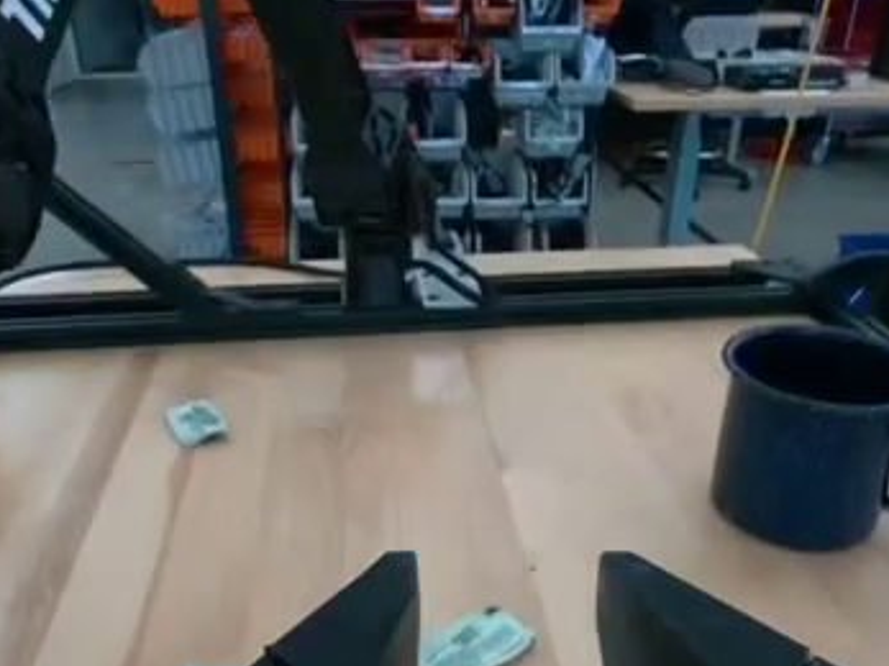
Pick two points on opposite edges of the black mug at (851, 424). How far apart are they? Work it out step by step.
Real size: about 11.7 cm
Endpoints: (841, 547), (859, 333)
Apparent size = sqrt((859 - 841)^2 + (547 - 333)^2) = 215 px
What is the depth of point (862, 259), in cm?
67.1
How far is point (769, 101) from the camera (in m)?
2.147
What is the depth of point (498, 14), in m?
2.087
